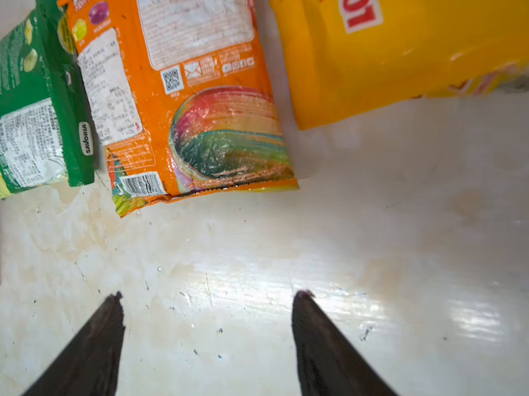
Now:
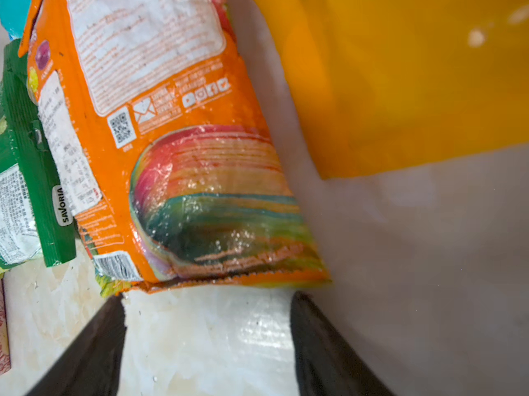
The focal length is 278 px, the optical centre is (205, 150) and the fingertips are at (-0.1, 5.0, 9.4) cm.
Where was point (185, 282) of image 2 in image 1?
[202, 191]
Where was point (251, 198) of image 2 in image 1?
[258, 135]
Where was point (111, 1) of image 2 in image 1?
out of view
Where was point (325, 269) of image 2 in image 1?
[296, 181]
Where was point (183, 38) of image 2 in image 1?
[228, 26]
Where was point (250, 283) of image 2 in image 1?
[249, 189]
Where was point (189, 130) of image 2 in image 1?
[224, 88]
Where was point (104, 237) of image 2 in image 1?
[135, 162]
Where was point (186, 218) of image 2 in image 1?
[213, 146]
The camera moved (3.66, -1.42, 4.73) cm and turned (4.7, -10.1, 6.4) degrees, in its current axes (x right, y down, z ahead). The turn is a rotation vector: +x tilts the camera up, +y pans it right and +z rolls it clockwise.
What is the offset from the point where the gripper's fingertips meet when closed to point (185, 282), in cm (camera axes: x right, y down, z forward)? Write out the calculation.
In image 1: (202, 191)
Lens distortion: small
Without the rotation = (202, 191) rotated by (-4.7, 10.1, -6.4) degrees = (258, 213)
Parallax in x = 258 - 185 = 73 px
Pixels from centre = 258 - 205 = 53 px
Depth = (focal length * move right - pixels from centre * move ahead) / parallax = (278 * 3.66 - 53 * 4.73) / 73 = (1017.48 - 250.69) / 73 = 766.79 / 73 = 10.5 cm
Right of the camera ~ -0.8 cm
Down from the camera ~ 4.7 cm
From the fingertips = (right, down, depth) - fingertips = (-0.8, 4.7, 10.5) - (-0.1, 5.0, 9.4) = (-0.7, -0.3, 1.1) cm
Is that point where the fingertips would close? maybe
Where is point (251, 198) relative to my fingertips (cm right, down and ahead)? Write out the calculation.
In image 1: (258, 135)
Lens distortion: small
Without the rotation = (258, 135) rotated by (-4.7, 10.1, -6.4) degrees = (310, 149)
Parallax in x = 310 - 251 = 59 px
Pixels from centre = 310 - 205 = 105 px
Depth = (focal length * move right - pixels from centre * move ahead) / parallax = (278 * 3.66 - 105 * 4.73) / 59 = (1017.48 - 496.65) / 59 = 520.83 / 59 = 8.8 cm
Right of the camera = (x - centre x) * depth / focal length = (251 - 205) * 8.8 / 278 = 1.5 cm
Down from the camera = (y - centre y) * depth / focal length = (198 - 150) * 8.8 / 278 = 1.5 cm
From the fingertips = (right, down, depth) - fingertips = (1.5, 1.5, 8.8) - (-0.1, 5.0, 9.4) = (1.6, -3.5, -0.6) cm
Is that point where the fingertips would close? no
